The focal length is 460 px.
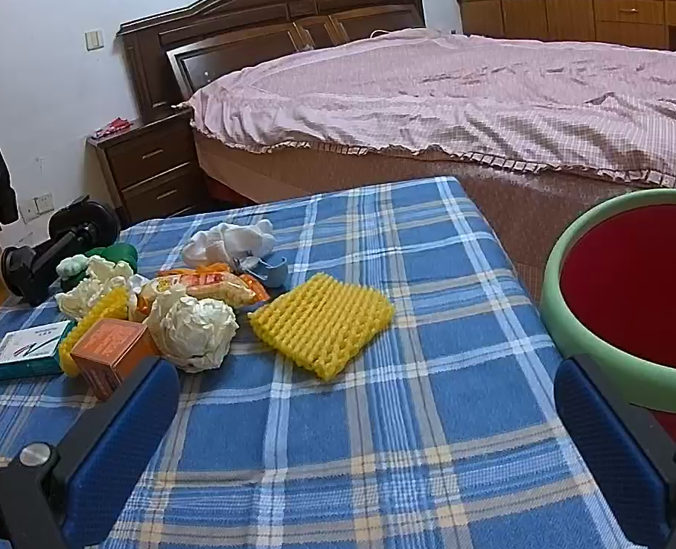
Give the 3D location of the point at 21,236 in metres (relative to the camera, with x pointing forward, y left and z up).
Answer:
(1.825, 1.541, 0.140)

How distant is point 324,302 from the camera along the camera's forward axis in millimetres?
333

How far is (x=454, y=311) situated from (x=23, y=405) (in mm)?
352

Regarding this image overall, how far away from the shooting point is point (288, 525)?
19.9 cm

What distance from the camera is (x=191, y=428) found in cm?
26.5

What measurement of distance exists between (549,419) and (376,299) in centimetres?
14.5

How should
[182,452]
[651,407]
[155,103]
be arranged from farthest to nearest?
[155,103], [182,452], [651,407]

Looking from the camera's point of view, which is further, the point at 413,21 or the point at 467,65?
the point at 413,21

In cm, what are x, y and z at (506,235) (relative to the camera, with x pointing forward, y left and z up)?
(83.8, -32.5, 7.2)

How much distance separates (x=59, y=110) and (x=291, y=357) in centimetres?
211.1

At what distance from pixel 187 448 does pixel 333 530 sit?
106mm

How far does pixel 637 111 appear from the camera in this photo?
2.318ft

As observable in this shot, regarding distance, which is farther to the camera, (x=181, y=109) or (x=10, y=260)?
(x=181, y=109)

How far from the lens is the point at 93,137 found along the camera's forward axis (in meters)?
1.852

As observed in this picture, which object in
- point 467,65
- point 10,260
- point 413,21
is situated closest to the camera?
point 10,260

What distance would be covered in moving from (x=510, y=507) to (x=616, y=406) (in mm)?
132

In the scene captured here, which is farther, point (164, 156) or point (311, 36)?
point (311, 36)

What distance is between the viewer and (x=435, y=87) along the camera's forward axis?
1.379m

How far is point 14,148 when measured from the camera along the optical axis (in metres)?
1.681

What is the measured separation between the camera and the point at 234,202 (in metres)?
1.830

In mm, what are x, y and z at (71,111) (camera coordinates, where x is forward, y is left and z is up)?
(1801, 1284, 734)

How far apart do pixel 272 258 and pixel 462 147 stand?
0.606 meters

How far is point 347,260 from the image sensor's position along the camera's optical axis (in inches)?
16.11
